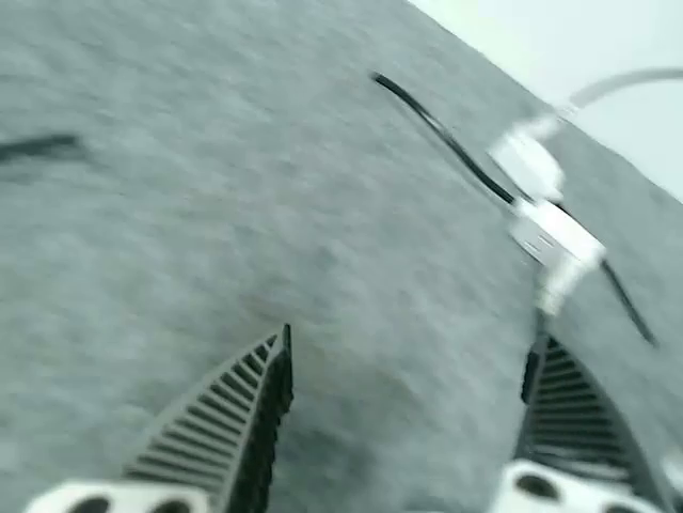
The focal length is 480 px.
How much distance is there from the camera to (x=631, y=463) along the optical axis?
0.08 metres

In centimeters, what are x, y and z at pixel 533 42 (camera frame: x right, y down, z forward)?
(13.2, -14.8, 32.9)

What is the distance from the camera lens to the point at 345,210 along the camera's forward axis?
20.7 centimetres

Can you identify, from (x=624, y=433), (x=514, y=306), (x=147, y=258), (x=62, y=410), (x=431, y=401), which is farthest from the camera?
(x=514, y=306)

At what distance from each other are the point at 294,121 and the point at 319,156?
19 mm

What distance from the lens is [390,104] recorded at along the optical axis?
0.24 meters

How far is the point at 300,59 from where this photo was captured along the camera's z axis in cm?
22.8

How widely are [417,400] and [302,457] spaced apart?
0.172ft

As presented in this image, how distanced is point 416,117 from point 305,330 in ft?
0.44

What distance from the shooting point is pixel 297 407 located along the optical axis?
0.543 ft

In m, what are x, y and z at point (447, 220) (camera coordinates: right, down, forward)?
(0.052, -0.019, 0.233)

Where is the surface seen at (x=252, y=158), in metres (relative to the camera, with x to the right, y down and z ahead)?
(-0.036, -0.041, 0.196)

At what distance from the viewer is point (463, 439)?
191mm

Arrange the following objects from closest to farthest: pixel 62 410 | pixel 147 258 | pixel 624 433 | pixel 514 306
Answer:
1. pixel 624 433
2. pixel 62 410
3. pixel 147 258
4. pixel 514 306

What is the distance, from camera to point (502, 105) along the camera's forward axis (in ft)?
0.95

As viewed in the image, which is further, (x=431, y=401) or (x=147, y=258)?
(x=431, y=401)

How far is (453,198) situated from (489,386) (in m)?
0.09

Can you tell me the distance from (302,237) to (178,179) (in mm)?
51

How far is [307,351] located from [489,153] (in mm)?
162

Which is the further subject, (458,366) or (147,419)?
(458,366)

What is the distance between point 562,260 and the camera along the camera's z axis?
0.26 m

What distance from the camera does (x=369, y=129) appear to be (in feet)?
0.76

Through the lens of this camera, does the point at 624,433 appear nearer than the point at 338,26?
Yes
